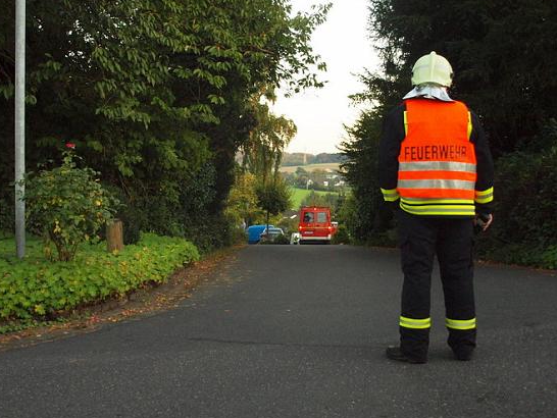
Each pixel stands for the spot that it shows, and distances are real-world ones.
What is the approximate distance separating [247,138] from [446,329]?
18007 millimetres

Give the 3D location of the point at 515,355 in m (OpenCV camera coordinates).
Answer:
(1.69, 1.04, 5.21)

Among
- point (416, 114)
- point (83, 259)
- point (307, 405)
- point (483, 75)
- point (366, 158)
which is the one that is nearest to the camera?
point (307, 405)

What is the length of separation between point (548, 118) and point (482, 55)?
2.19 meters

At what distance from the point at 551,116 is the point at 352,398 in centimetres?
1528

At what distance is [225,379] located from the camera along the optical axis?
474cm

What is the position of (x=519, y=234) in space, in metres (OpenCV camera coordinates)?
(4.66, 0.51, 14.29)

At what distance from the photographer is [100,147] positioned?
13329 millimetres

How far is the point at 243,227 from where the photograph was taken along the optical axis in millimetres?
50013

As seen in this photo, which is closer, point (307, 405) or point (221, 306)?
point (307, 405)

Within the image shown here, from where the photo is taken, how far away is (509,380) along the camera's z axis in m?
4.52

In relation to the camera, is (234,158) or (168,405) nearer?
(168,405)

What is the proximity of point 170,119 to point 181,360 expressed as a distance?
9643 millimetres

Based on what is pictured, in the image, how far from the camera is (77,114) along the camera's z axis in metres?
13.5

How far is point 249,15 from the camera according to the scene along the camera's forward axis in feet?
46.7

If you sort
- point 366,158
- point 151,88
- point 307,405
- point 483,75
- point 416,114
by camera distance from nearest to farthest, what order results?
point 307,405, point 416,114, point 151,88, point 483,75, point 366,158

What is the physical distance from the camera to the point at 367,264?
16.1 m

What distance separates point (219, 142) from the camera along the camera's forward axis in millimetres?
21777

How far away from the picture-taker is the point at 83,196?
8.34 metres

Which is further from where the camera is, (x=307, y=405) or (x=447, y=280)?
(x=447, y=280)

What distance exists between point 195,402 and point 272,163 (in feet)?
112

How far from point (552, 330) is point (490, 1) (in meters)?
13.4

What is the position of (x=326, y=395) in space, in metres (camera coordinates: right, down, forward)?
(0.29, 1.10, 4.31)
